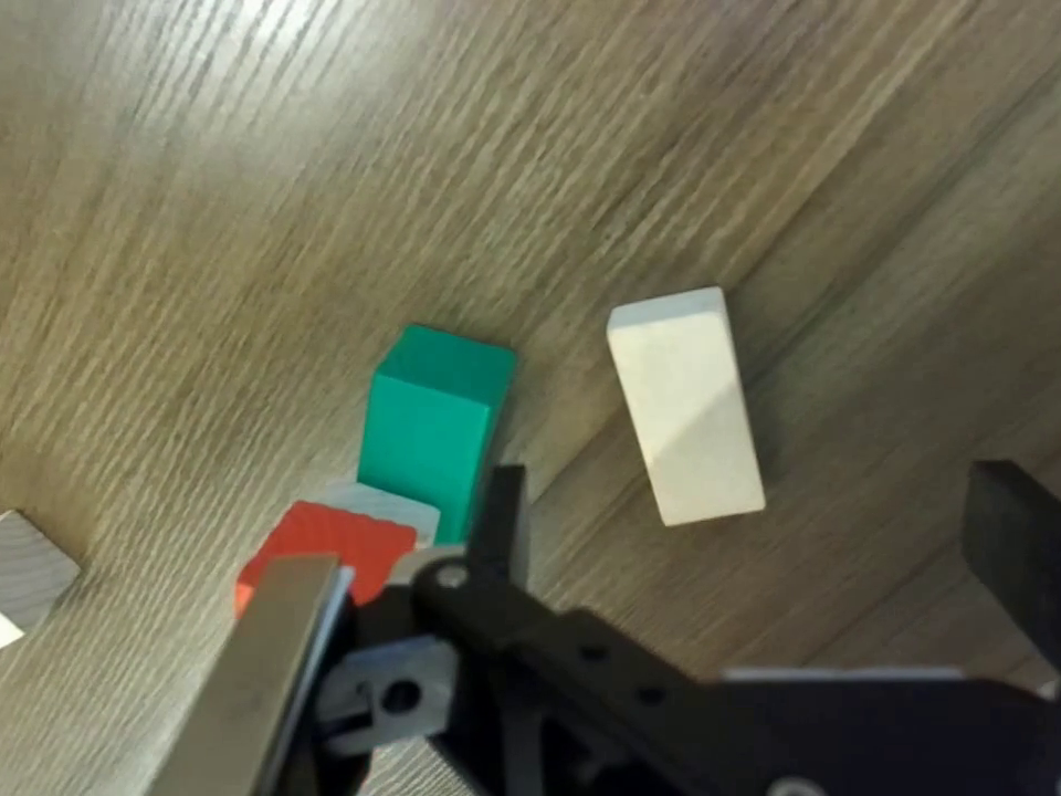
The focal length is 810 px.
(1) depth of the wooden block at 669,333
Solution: Somewhere near 0.193 metres.
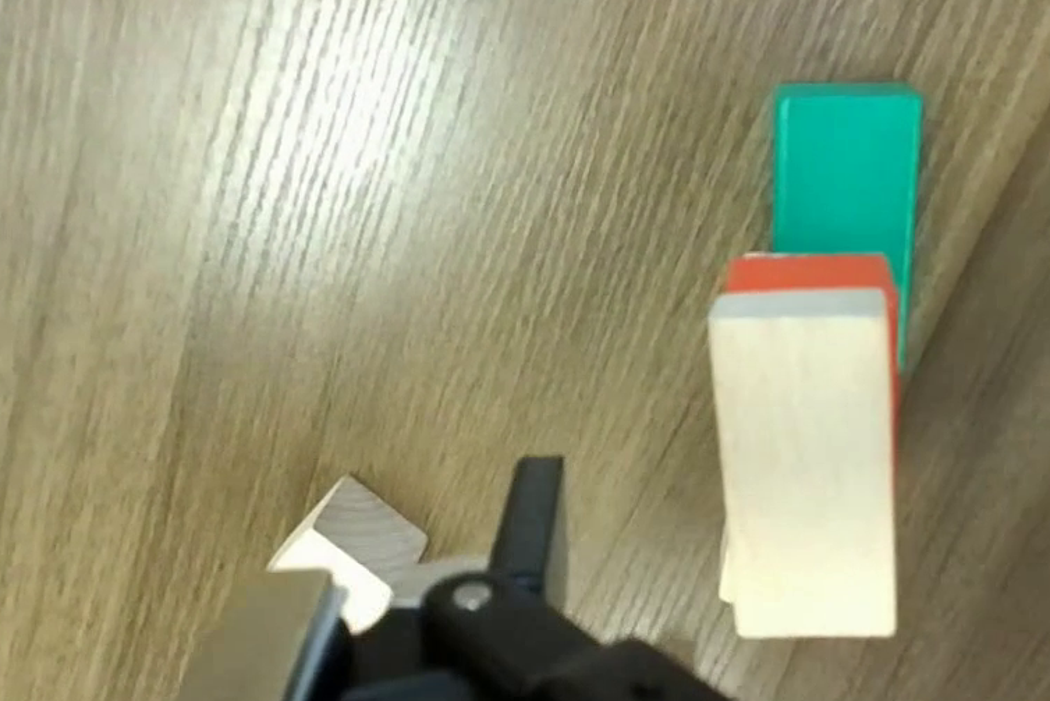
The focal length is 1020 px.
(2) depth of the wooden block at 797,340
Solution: Somewhere near 0.177 metres.
